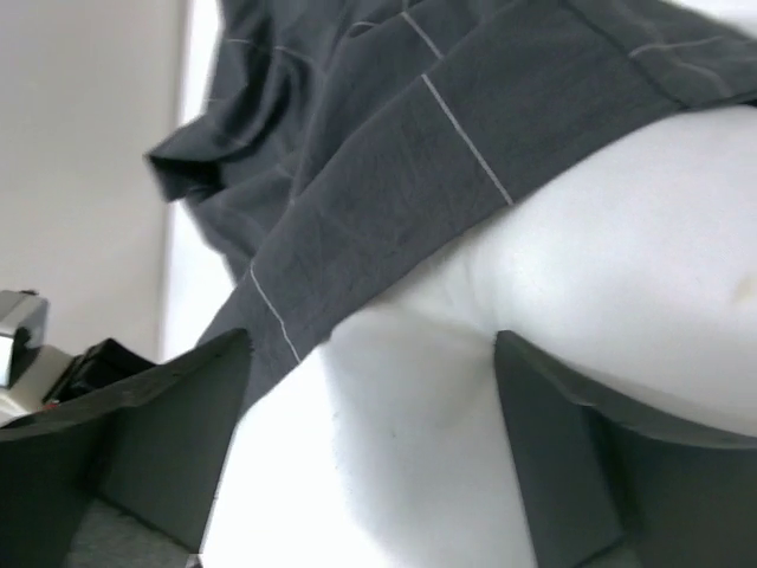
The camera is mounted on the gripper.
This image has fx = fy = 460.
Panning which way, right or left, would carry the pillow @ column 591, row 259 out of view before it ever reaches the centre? Left.
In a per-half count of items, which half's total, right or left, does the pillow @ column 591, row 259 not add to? Left.
